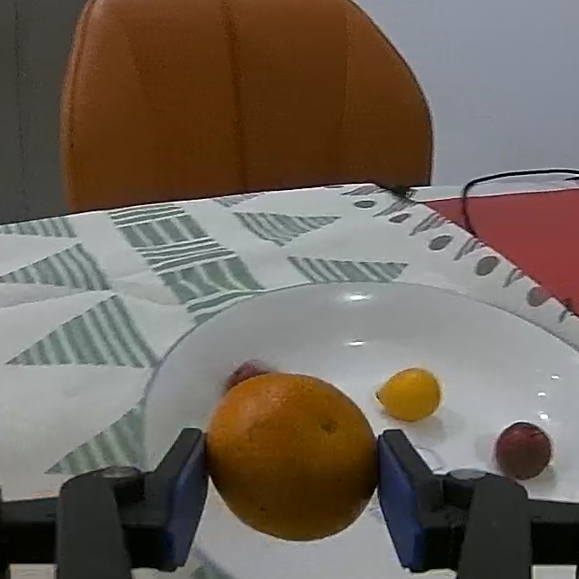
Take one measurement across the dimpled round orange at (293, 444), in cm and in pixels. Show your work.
True size ≈ 3.5 cm
Endpoints: (276, 538), (307, 375)
Size in pixels = √((307 − 276)² + (538 − 375)²) = 166 px
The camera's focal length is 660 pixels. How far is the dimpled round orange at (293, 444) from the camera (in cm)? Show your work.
Depth = focal length × true size ÷ size in pixels = 660 × 3.5 ÷ 166 = 13.9 cm
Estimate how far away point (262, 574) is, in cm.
19.6
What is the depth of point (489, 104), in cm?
114.0
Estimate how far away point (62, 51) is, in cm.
149.4
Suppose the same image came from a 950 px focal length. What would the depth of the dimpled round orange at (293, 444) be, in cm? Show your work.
Depth = focal length × true size ÷ size in pixels = 950 × 3.5 ÷ 166 = 20.0 cm
